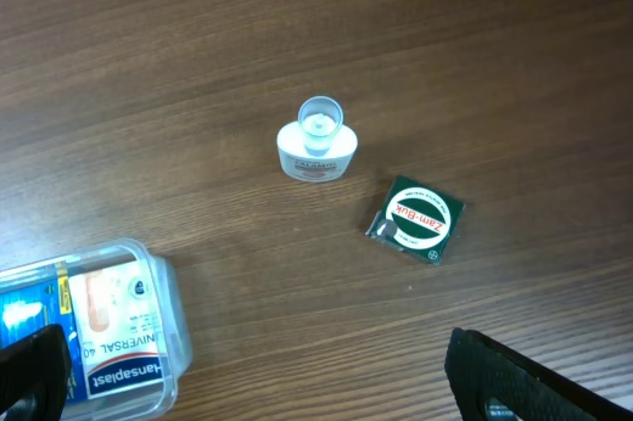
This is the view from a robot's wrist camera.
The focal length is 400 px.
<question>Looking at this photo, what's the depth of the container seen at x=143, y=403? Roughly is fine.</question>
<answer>It's 36 centimetres away.</answer>
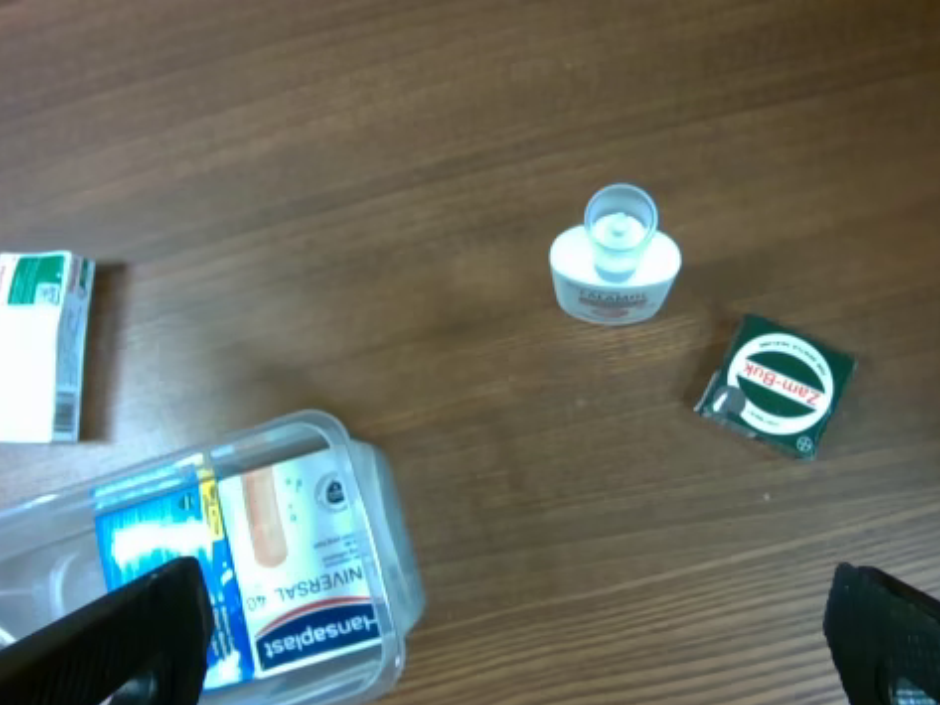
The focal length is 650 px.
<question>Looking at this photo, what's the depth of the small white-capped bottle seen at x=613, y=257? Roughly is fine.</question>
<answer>It's 29 centimetres away.</answer>
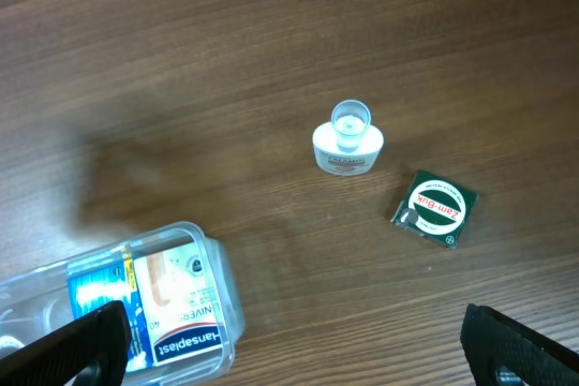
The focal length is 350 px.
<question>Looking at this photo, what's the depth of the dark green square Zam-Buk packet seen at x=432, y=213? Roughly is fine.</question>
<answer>It's 36 centimetres away.</answer>
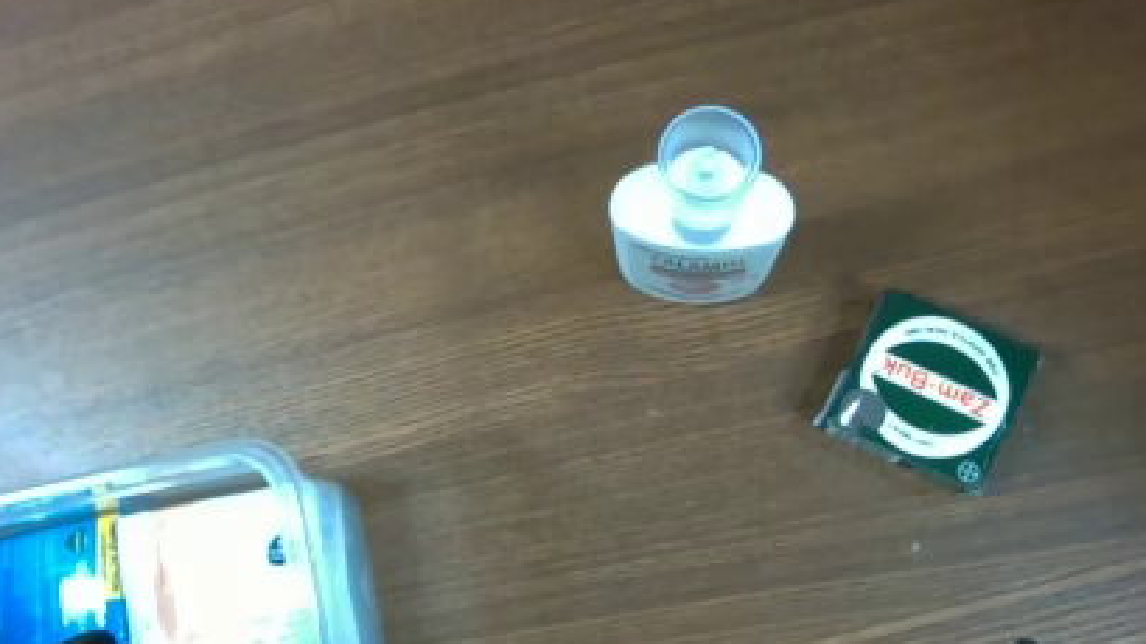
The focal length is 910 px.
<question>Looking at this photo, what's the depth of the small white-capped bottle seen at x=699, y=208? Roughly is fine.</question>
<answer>It's 29 centimetres away.</answer>
